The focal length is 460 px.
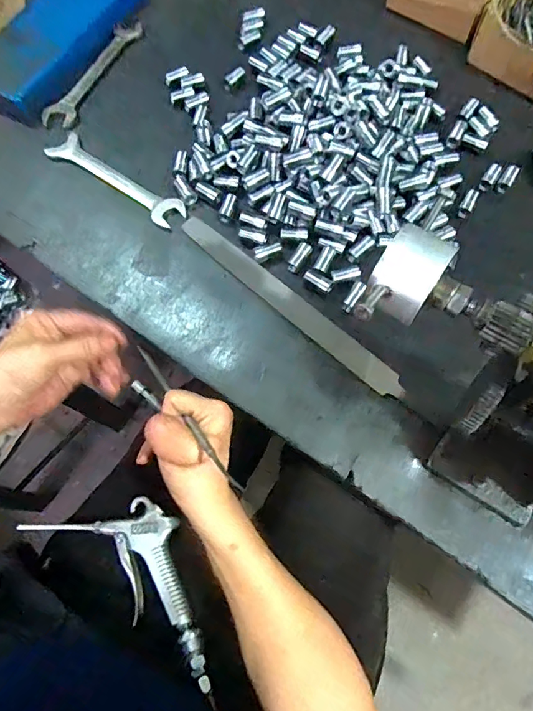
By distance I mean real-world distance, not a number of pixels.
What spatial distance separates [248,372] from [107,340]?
0.12 m

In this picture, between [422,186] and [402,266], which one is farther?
[422,186]

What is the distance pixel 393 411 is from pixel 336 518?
0.10 meters

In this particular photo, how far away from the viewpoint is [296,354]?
1.335 ft

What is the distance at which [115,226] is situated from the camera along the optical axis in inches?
17.84

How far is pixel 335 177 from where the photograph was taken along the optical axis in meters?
0.43

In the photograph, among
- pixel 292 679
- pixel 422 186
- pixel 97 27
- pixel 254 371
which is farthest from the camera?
pixel 97 27

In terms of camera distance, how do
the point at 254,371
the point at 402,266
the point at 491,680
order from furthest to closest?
the point at 491,680
the point at 254,371
the point at 402,266

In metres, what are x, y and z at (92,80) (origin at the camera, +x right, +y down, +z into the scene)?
(-0.197, -0.310, 0.518)

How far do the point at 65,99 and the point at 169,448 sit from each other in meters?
0.41

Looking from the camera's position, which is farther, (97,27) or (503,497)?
(97,27)

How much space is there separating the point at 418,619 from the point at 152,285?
0.79 meters

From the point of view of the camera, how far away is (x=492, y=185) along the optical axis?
45.5cm

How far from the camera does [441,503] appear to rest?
35.8 cm

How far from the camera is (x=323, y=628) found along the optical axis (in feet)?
1.12

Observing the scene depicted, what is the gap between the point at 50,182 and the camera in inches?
18.80

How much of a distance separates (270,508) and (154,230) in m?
0.29

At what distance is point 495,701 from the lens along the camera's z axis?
80.5 centimetres

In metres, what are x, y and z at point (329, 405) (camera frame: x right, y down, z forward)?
(0.053, 0.043, 0.390)

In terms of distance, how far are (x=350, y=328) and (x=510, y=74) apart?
0.36 meters

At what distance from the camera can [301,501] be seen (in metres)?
0.40

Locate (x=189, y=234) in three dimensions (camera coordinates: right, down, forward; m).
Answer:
(-0.075, -0.118, 0.447)

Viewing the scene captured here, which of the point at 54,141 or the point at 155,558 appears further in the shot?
the point at 54,141
